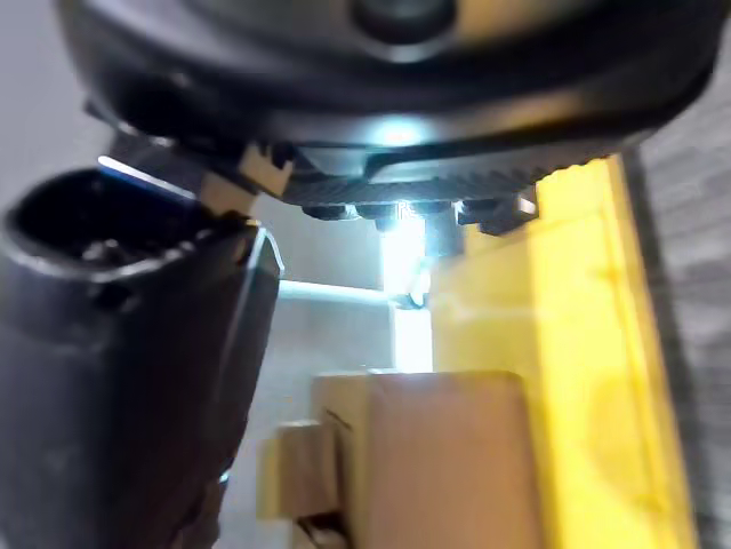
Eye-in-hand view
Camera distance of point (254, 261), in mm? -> about 73 millimeters
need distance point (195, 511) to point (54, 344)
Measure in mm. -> about 44 millimeters
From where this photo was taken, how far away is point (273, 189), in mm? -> about 71 millimeters
